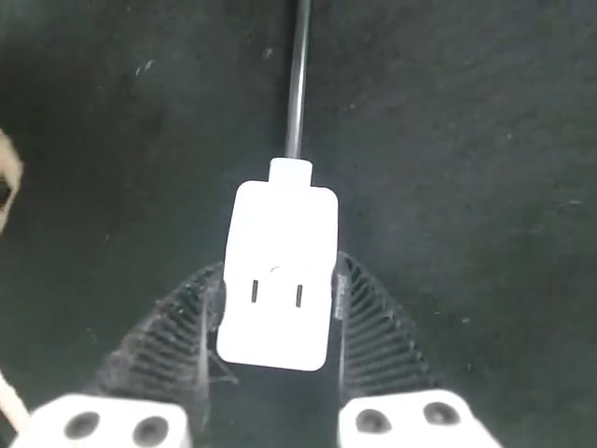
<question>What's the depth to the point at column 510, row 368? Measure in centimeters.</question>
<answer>16.0 cm.</answer>
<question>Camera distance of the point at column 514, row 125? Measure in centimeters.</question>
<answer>15.1 cm.</answer>
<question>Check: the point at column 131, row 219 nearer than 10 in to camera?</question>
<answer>Yes.</answer>
